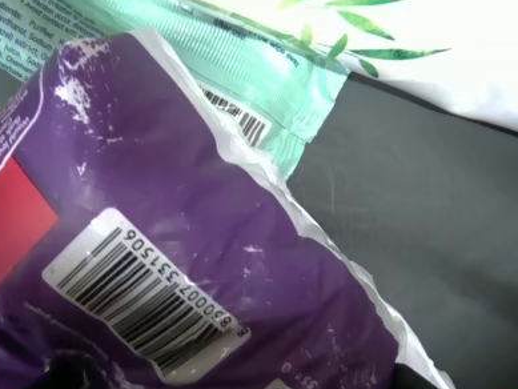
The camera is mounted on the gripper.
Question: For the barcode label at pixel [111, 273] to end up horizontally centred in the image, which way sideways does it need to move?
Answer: right

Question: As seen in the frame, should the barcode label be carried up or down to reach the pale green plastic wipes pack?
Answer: up

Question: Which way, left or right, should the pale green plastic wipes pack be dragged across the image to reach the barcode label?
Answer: left

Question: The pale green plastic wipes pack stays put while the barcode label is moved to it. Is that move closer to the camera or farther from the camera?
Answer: farther

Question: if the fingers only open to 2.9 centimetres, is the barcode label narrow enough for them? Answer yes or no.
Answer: yes

